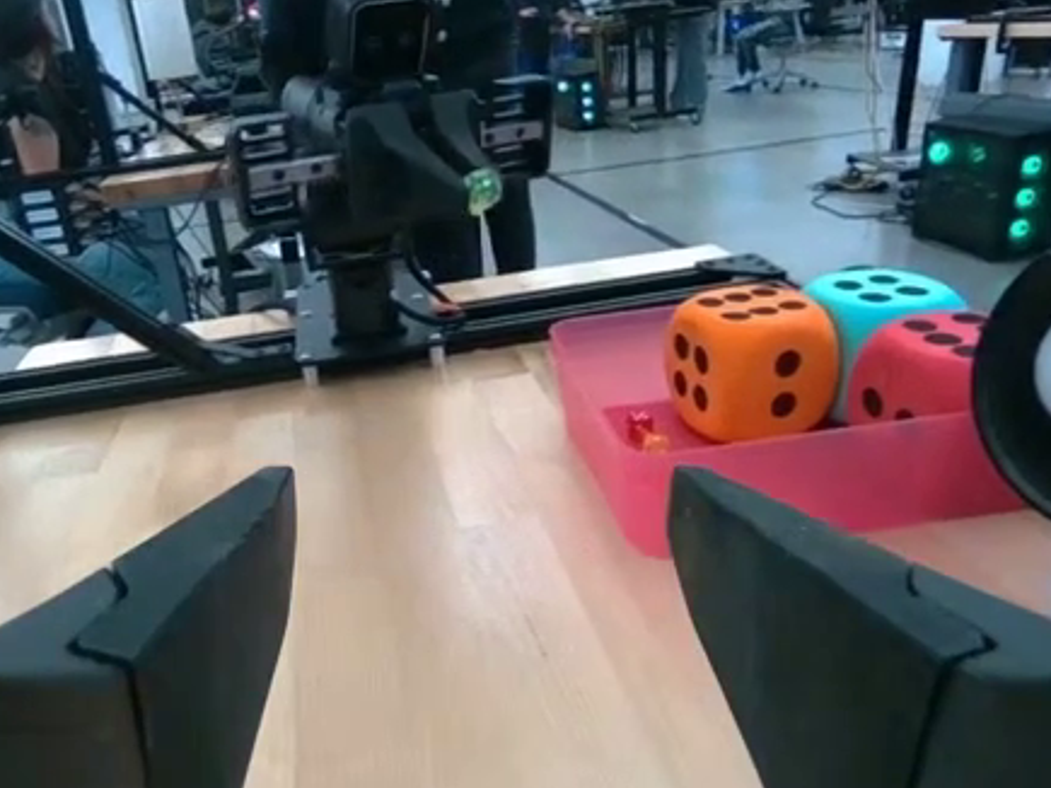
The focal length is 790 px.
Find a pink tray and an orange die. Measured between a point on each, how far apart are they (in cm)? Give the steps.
Pink tray: at (883, 477), depth ≈ 38.7 cm
Orange die: at (752, 358), depth ≈ 45.5 cm
Gap across the image ≈ 7.0 cm
Depth gap = 45.5 - 38.7 = 6.8 cm
Straight-line distance = sqrt(gap across the image^2 + depth gap^2) = sqrt(7.0^2 + 6.8^2) = 9.8 cm
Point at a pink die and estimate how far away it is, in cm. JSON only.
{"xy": [909, 383], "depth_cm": 40.9}
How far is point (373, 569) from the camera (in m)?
0.421
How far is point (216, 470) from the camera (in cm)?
53.9
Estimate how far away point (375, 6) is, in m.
0.397
